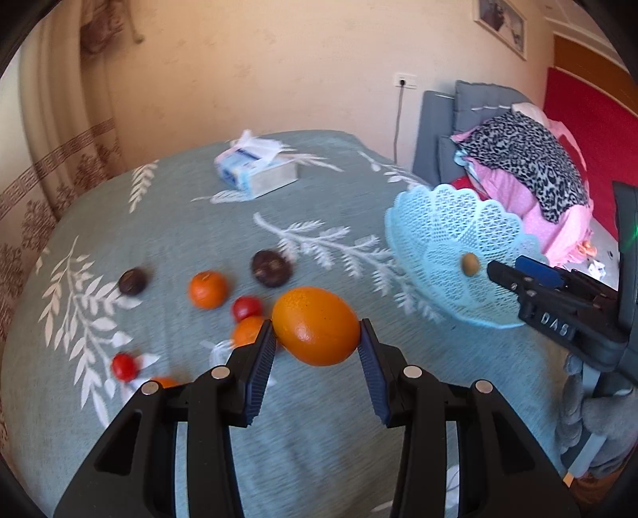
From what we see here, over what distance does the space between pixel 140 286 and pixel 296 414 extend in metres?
0.22

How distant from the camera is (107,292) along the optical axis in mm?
227

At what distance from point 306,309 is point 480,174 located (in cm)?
145.8

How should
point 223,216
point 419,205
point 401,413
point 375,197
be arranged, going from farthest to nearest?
1. point 375,197
2. point 223,216
3. point 419,205
4. point 401,413

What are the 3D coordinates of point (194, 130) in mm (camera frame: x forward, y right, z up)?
(885, -546, 593)

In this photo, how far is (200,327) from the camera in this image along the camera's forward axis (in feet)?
0.70

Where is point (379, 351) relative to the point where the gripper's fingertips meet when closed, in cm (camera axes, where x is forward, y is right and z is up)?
(-3.9, 2.5, -0.1)

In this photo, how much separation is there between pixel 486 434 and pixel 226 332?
0.21 m

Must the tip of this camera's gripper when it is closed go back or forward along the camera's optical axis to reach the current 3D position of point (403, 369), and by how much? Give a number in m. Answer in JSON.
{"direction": "back", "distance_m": 0.053}

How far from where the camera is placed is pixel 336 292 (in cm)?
24.6

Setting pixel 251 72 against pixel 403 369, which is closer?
pixel 403 369

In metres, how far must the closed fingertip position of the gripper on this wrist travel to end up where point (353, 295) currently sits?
0.12

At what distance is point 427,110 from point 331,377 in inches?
64.00

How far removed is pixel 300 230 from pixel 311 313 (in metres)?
0.22

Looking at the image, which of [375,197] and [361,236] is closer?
[361,236]

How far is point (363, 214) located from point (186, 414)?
325mm

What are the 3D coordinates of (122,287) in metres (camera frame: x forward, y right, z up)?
(0.216, -0.223, -0.028)

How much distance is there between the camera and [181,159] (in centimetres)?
43.8

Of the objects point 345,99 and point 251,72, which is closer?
point 251,72

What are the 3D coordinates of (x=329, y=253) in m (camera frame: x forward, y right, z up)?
(0.285, 0.015, 0.011)

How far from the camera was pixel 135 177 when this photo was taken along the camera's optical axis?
1.323ft

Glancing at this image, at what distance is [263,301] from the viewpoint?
9.39 inches

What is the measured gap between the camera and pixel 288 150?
49.4 centimetres

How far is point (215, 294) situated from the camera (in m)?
0.22

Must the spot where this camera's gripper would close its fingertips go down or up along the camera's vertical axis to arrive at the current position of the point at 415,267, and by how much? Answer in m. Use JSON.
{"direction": "up", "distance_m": 0.030}

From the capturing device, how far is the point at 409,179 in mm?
418

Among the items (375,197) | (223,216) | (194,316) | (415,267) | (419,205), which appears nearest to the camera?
(194,316)
